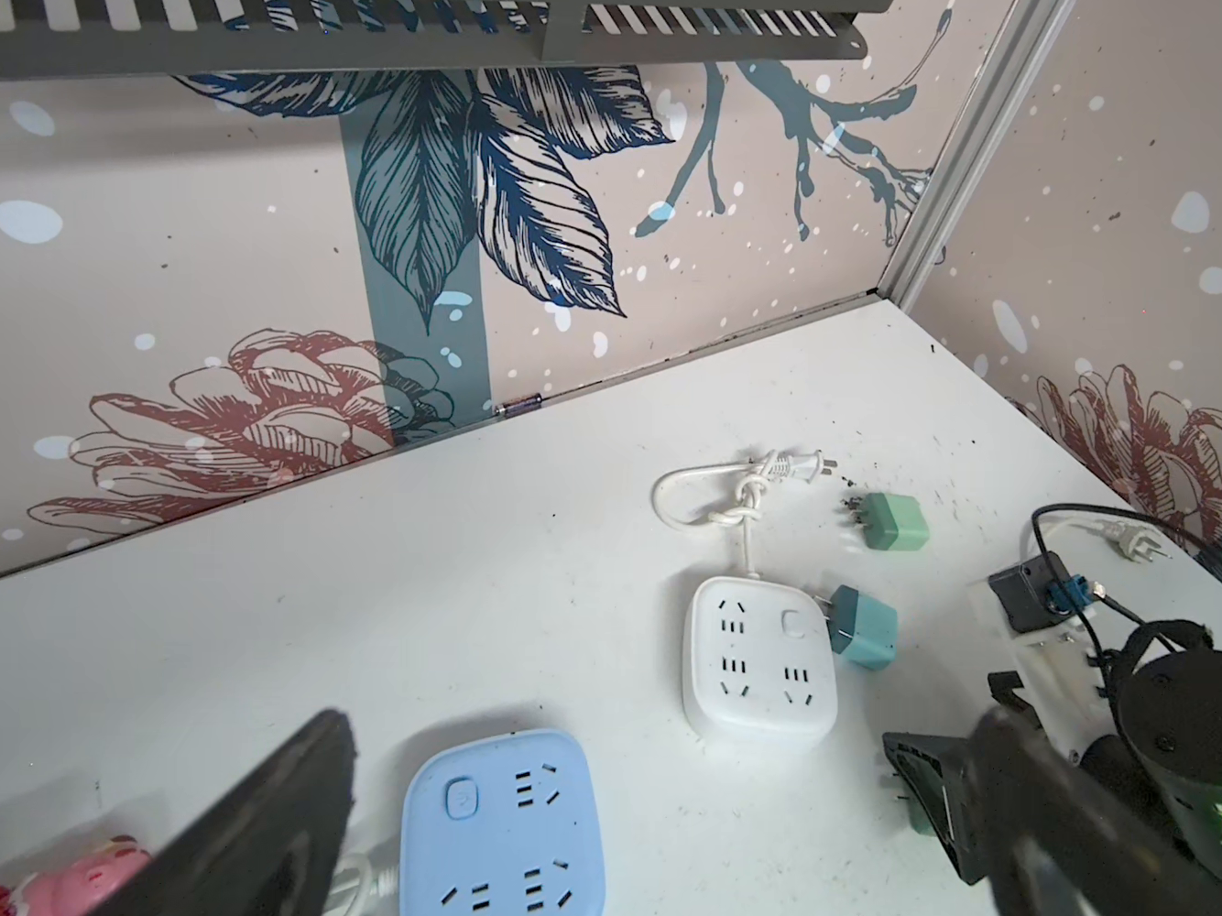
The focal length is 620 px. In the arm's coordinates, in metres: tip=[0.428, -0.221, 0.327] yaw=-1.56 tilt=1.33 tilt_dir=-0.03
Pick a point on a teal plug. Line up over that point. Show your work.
Teal plug: pixel (860, 620)
Where the gripper would land: below the picture
Gap right in the picture ≈ 0.201 m
Gap up in the picture ≈ 0.193 m
Picture right, in the arm's axes = (cos(yaw), sin(yaw)) = (cos(-1.56), sin(-1.56)) = (0.011, -1.000)
Picture up, in the arm's axes = (-sin(yaw), cos(yaw)) = (1.000, 0.011)
Move = gap right × picture right + gap up × picture up = 0.201 × (0.011, -1.000) + 0.193 × (1.000, 0.011) = (0.195, -0.199) m
Target = tip + move = (0.428, -0.221) + (0.195, -0.199) = (0.623, -0.420) m
Length of the move = √(0.195² + (-0.199)²) = 0.279 m
Lined up before moving (within 0.02 m)? 0.279 ≥ 0.02, so no
